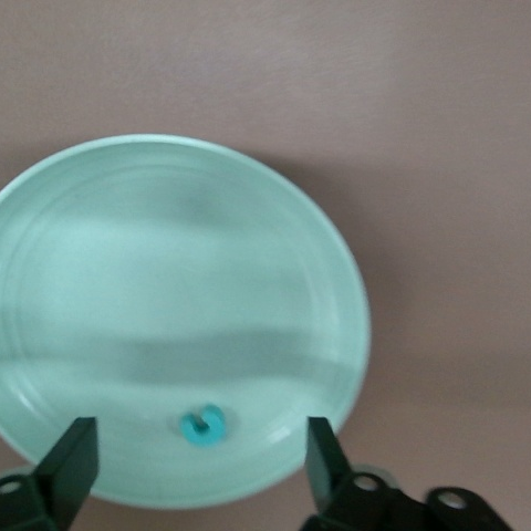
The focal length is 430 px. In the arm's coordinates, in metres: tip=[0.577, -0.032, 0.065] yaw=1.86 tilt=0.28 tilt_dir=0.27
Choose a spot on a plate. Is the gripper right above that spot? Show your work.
Plate: at (151, 284)
Where the gripper would land: (209, 344)
Gap right in the picture ≈ -0.029 m
Gap up in the picture ≈ 0.034 m
Picture right, in the arm's axes = (cos(yaw), sin(yaw)) = (cos(1.86), sin(1.86)) = (-0.285, 0.958)
Picture up, in the arm's axes = (-sin(yaw), cos(yaw)) = (-0.958, -0.285)
Move = gap right * picture right + gap up * picture up = -0.029 * (-0.285, 0.958) + 0.034 * (-0.958, -0.285) = (-0.024, -0.037) m
New position = tip + move = (0.577, -0.032) + (-0.024, -0.037) = (0.553, -0.069) m
Distance to move = sqrt((-0.024)^2 + (-0.037)^2) = 0.044 m
Lined up (within 0.02 m)? 0.044 >= 0.02, so no
